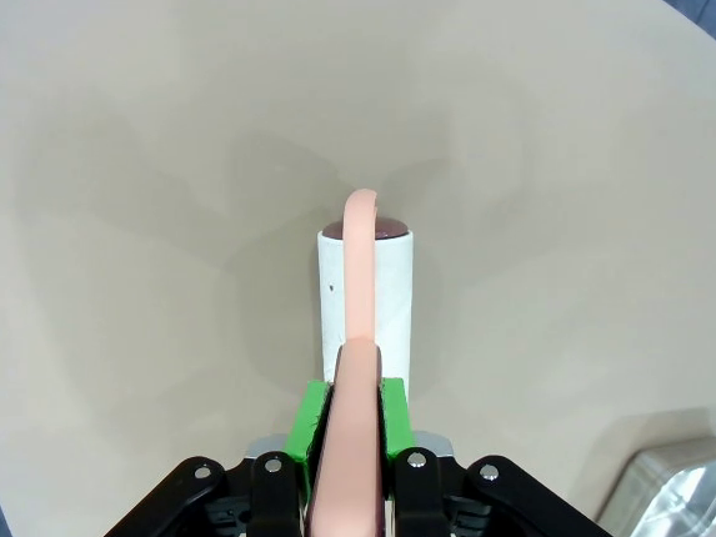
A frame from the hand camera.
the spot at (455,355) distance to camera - 27.0 cm
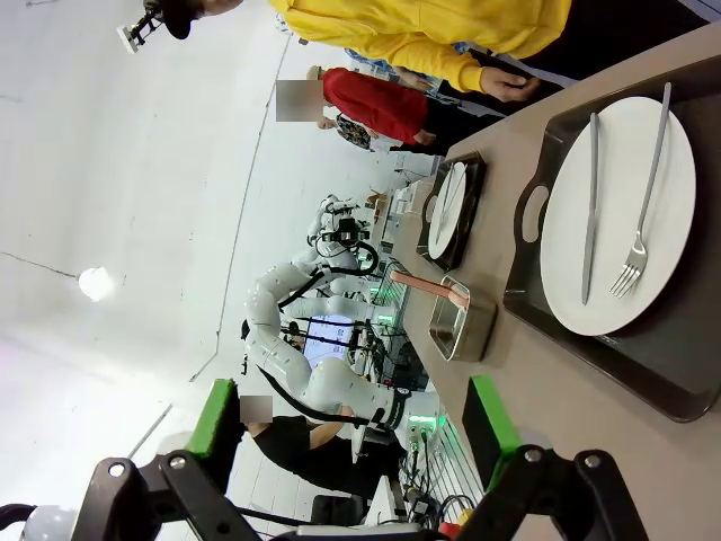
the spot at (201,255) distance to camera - 462.3 cm
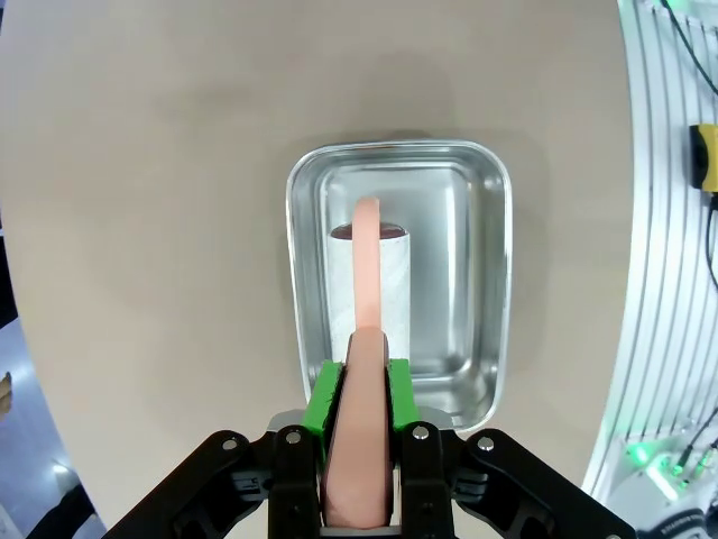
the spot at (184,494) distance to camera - 8.1 cm
